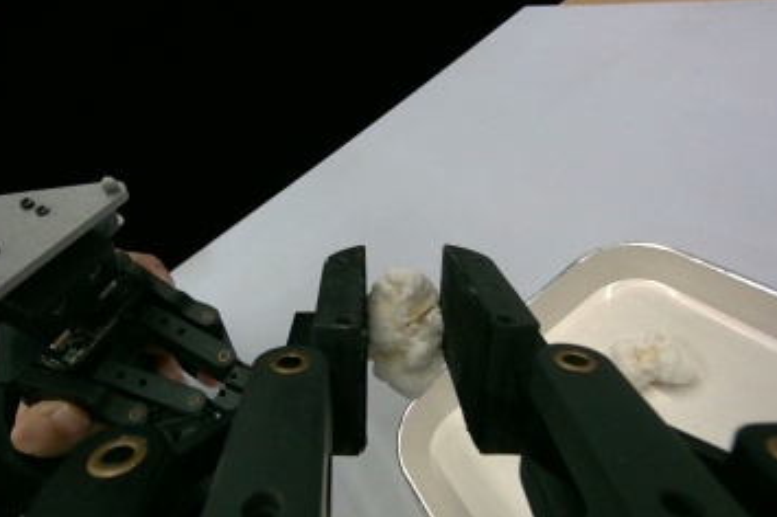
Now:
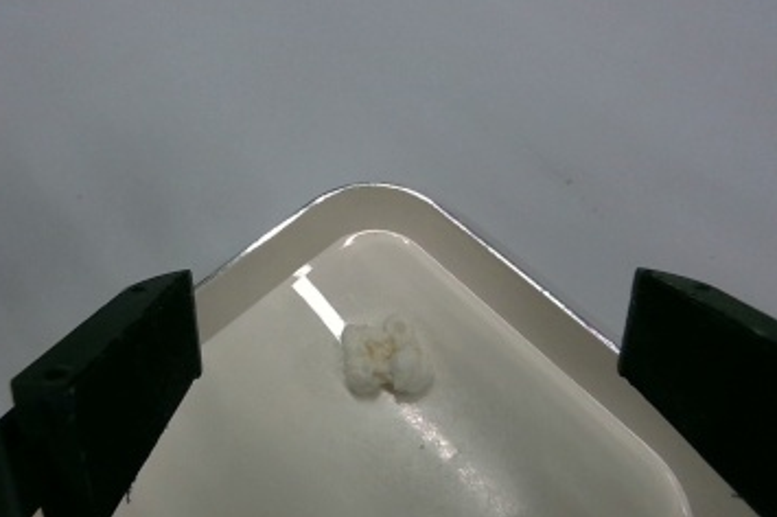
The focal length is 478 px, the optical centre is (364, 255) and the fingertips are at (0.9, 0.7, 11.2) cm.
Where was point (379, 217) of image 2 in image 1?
[630, 269]
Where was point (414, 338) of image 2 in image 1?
[673, 344]
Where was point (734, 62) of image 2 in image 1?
out of view
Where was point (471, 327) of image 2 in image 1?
[724, 337]
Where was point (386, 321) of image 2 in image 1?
[647, 334]
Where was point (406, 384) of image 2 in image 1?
[672, 375]
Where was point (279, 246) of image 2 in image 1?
[554, 295]
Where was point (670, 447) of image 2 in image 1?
out of view
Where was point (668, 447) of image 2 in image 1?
out of view
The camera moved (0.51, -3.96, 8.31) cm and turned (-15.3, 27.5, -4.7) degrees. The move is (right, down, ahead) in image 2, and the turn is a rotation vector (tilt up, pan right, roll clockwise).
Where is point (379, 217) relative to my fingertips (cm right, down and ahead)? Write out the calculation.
In image 1: (630, 269)
Lens distortion: small
Without the rotation = (630, 269) rotated by (15.3, -27.5, 4.7) degrees = (382, 154)
Shift in y = 154 - 217 = -63 px
Pixels from centre = 154 - 255 = -101 px
Depth = (focal length * move down - pixels from centre * move ahead) / shift = (478 * (-3.96) - (-101) * 8.31) / (-63) = (-1892.88 - (-839.31)) / (-63) = -1053.57 / (-63) = 16.7 cm
Right of the camera = (x - centre x) * depth / focal length = (379 - 364) * 16.7 / 478 = 0.5 cm
Down from the camera = (y - centre y) * depth / focal length = (217 - 255) * 16.7 / 478 = -1.3 cm
From the fingertips = (right, down, depth) - fingertips = (0.5, -1.3, 16.7) - (0.9, 0.7, 11.2) = (-0.4, -2.0, 5.5) cm
Between the fingers? no
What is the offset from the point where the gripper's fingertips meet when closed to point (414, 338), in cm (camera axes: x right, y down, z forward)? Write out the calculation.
In image 1: (673, 344)
Lens distortion: small
Without the rotation = (673, 344) rotated by (15.3, -27.5, 4.7) degrees = (404, 222)
Shift in y = 222 - 338 = -116 px
Pixels from centre = 222 - 255 = -33 px
Depth = (focal length * move down - pixels from centre * move ahead) / shift = (478 * (-3.96) - (-33) * 8.31) / (-116) = (-1892.88 - (-274.23)) / (-116) = -1618.65 / (-116) = 14.0 cm
Right of the camera = (x - centre x) * depth / focal length = (414 - 364) * 14.0 / 478 = 1.5 cm
Down from the camera = (y - centre y) * depth / focal length = (338 - 255) * 14.0 / 478 = 2.4 cm
From the fingertips = (right, down, depth) - fingertips = (1.5, 2.4, 14.0) - (0.9, 0.7, 11.2) = (0.6, 1.7, 2.8) cm
Between the fingers? no
